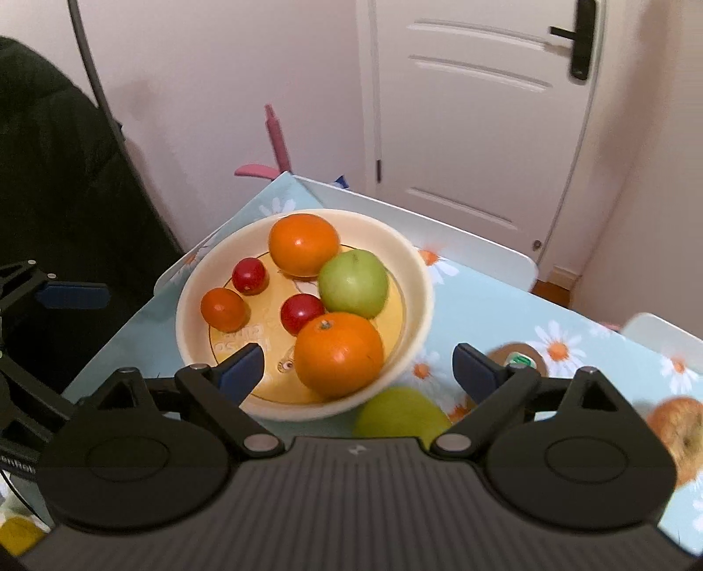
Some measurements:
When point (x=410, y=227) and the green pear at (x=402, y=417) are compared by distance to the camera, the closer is the green pear at (x=402, y=417).
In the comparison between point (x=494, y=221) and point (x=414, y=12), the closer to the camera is point (x=414, y=12).
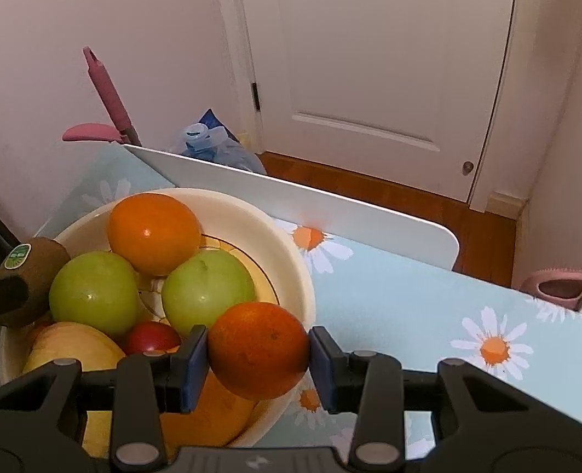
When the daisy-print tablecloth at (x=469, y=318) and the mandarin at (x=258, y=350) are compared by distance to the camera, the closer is the mandarin.
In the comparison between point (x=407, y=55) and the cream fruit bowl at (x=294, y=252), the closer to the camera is the cream fruit bowl at (x=294, y=252).
